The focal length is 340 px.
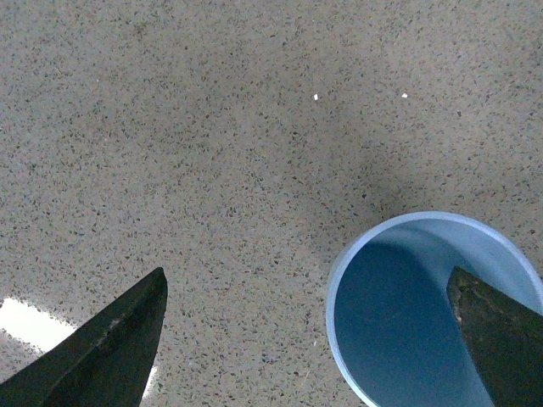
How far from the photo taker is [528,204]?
22.3cm

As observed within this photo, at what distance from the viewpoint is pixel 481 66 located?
243 millimetres

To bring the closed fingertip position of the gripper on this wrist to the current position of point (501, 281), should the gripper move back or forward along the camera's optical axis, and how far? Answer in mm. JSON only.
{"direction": "forward", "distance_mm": 29}

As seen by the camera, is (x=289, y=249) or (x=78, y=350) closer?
(x=78, y=350)

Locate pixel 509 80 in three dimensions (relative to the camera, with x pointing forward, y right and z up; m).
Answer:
(0.240, 0.170, 0.091)

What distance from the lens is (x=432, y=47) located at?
0.248 meters

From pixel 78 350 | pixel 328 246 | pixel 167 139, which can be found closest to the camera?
pixel 78 350

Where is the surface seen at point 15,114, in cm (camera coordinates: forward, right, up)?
(25.8, -19.6, 7.2)

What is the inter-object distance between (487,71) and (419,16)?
6.5 cm

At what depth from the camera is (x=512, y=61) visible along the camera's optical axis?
0.794 ft

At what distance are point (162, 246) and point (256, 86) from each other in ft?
0.439

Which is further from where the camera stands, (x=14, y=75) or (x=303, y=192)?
(x=14, y=75)

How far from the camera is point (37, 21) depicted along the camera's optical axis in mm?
273

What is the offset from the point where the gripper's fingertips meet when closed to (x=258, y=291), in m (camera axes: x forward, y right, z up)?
(0.124, -0.017, -0.034)

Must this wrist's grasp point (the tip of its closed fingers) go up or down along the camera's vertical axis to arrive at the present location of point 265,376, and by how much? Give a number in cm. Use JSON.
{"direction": "down", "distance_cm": 8.7}

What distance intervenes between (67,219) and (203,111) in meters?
0.125

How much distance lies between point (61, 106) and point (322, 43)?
8.08 inches

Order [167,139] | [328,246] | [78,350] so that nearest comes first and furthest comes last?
1. [78,350]
2. [328,246]
3. [167,139]

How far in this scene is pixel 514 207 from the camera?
0.733ft

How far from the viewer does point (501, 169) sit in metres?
0.229

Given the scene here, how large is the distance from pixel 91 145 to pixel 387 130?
8.52 inches

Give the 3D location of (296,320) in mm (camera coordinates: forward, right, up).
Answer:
(221, 17, -73)

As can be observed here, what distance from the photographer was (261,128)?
0.244 metres

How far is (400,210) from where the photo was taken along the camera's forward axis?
22.8 cm

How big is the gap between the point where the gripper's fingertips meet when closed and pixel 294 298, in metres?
0.127

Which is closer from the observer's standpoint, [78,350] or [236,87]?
[78,350]

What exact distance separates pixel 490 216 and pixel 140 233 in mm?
238
